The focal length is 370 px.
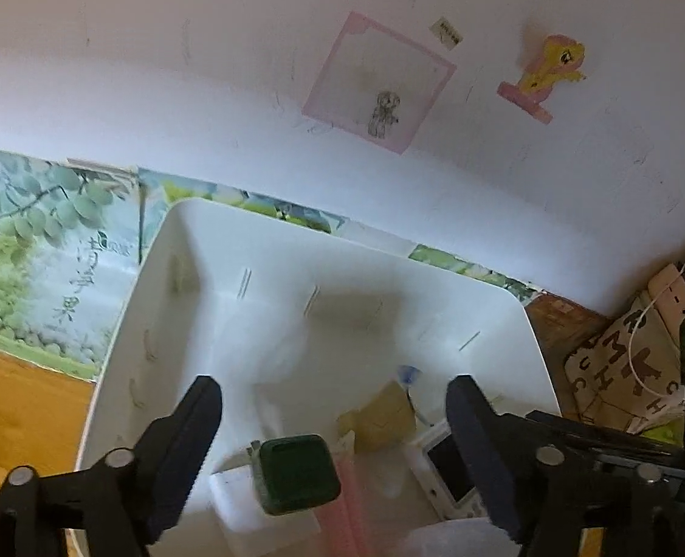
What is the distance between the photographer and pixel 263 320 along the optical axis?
30.1 cm

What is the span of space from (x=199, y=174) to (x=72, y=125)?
100 millimetres

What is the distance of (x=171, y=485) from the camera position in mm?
70

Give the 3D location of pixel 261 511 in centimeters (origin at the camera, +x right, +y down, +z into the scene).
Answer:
(-4.5, 13.0, 17.6)

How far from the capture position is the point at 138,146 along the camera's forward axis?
0.675 ft

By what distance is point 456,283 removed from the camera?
1.016ft

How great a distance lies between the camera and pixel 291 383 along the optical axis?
0.274 metres

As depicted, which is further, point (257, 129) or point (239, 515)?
point (257, 129)

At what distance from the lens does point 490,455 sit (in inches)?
3.07

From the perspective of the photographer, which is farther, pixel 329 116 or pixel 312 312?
pixel 312 312

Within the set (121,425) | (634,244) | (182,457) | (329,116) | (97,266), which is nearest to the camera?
(182,457)

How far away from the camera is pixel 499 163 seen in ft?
0.776

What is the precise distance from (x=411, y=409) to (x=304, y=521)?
124mm

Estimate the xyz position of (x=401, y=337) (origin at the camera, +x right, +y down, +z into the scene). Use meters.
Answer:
(0.056, 0.056, 0.347)

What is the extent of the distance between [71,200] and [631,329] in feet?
1.881

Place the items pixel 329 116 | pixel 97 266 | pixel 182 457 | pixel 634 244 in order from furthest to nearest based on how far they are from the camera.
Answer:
pixel 634 244 > pixel 97 266 > pixel 329 116 > pixel 182 457

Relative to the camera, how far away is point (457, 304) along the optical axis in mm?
329

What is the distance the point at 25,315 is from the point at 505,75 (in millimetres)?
375

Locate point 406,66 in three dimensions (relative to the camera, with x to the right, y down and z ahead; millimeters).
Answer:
(38, -122, 188)

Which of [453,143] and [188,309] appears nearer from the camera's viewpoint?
[453,143]

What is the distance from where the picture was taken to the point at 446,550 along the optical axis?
0.148 m

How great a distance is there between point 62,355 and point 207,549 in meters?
0.164

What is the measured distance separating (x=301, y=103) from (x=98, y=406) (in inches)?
7.57
